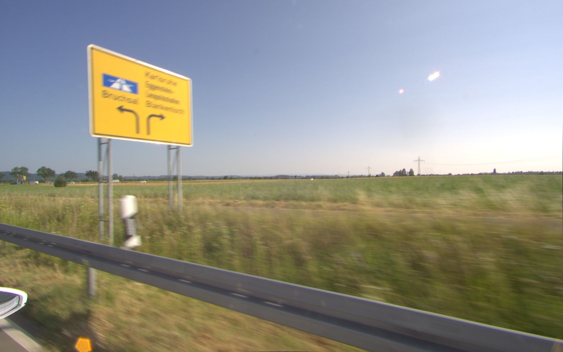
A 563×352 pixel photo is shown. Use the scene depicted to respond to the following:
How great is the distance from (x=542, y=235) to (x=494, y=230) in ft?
1.81

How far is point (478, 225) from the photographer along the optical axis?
4.39 m

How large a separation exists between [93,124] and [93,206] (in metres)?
4.88

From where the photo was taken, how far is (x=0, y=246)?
6.27 meters

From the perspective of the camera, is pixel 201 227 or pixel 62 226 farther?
pixel 62 226

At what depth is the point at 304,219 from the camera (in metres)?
5.57

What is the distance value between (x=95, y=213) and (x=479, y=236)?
10104 mm

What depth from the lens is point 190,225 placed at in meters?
6.37

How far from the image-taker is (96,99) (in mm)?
5798

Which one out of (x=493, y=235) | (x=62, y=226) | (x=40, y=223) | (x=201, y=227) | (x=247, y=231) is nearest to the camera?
(x=493, y=235)

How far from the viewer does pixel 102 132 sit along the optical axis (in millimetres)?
5856

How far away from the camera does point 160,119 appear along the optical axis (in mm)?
7003

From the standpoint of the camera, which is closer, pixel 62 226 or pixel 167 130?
pixel 167 130

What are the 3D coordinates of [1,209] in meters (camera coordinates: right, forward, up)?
(-11.06, 11.35, -1.05)

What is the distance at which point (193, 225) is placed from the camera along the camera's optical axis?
592 centimetres

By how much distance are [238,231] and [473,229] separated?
409cm

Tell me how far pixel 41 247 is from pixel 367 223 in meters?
5.22

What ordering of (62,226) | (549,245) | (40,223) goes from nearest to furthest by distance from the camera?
1. (549,245)
2. (62,226)
3. (40,223)

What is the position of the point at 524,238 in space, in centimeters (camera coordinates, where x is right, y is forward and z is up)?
(325, 385, -73)

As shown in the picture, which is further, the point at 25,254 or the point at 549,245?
the point at 25,254

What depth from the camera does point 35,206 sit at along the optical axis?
1199 cm

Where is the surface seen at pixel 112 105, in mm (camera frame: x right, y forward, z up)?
(-3552, 6027, 1533)

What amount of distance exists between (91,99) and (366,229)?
571 centimetres
